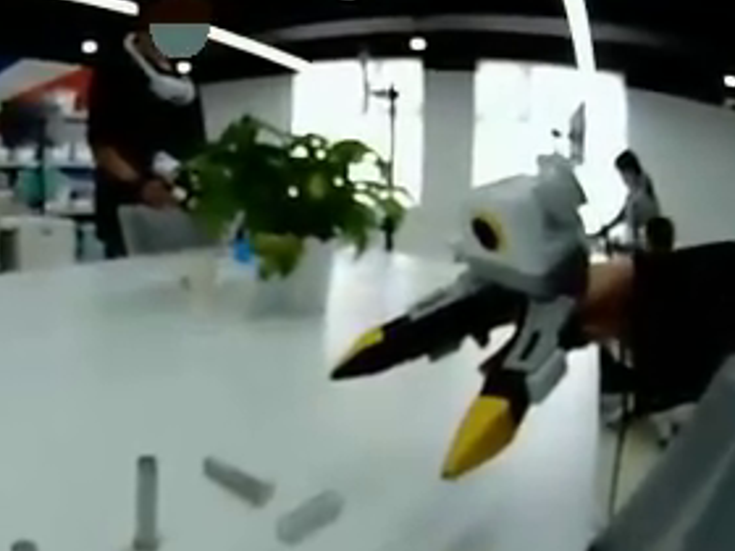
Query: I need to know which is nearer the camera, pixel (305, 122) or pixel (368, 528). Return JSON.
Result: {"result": "pixel (368, 528)"}
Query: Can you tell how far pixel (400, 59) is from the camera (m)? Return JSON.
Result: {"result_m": 4.96}
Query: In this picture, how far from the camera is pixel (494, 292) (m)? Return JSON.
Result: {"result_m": 0.37}
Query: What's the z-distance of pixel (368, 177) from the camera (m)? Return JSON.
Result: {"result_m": 0.94}
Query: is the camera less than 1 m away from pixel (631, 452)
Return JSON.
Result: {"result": false}
